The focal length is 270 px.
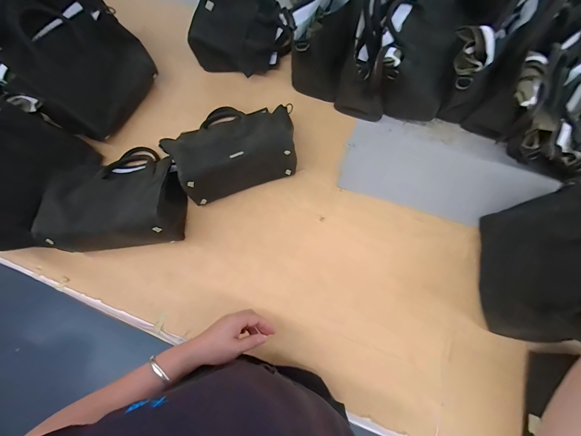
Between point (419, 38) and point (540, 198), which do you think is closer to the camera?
point (540, 198)

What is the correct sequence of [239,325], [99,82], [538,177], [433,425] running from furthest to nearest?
1. [99,82]
2. [538,177]
3. [433,425]
4. [239,325]

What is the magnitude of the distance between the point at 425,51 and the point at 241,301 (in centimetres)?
67.3

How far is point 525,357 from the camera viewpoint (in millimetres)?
511

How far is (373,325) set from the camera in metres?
0.548

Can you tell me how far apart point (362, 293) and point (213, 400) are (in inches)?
14.66

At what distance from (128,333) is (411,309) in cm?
165.0

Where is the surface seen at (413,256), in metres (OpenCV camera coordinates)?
(0.257, 0.081, 0.571)

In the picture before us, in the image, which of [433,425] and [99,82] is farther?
[99,82]

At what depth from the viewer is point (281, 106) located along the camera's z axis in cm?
66.5

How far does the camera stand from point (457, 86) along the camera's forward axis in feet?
1.789

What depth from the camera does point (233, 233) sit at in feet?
1.999

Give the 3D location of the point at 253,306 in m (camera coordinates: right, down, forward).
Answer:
(-0.076, 0.184, 0.568)

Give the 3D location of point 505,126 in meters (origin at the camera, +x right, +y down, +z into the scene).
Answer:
(0.442, -0.188, 0.562)

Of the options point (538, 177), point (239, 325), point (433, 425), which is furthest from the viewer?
point (538, 177)

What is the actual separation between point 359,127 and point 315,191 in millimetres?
202

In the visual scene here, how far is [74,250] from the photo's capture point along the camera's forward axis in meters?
0.555

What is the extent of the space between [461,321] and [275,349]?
1.207ft

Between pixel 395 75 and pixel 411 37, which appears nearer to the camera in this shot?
pixel 395 75

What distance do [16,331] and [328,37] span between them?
1890 millimetres

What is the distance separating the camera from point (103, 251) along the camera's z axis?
0.584 metres

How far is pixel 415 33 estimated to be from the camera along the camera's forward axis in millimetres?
583

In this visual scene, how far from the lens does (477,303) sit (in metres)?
0.548
